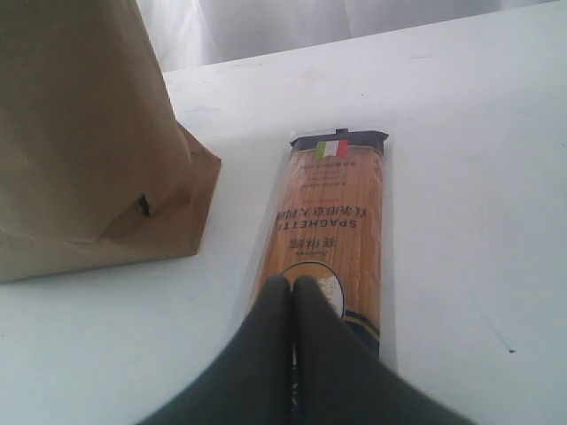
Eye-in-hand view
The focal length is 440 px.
Seen from the camera, the surface at (174, 18) lies at a depth of 81.6 centimetres.
distance from the surface at (379, 261) to the surface at (60, 123) is roughly 24.5 centimetres
From where the picture was taken, the surface at (415, 70) is about 60.2 centimetres away.
Between the surface at (266, 371) and the surface at (379, 261), the greater distance from the camera belongs to the surface at (379, 261).
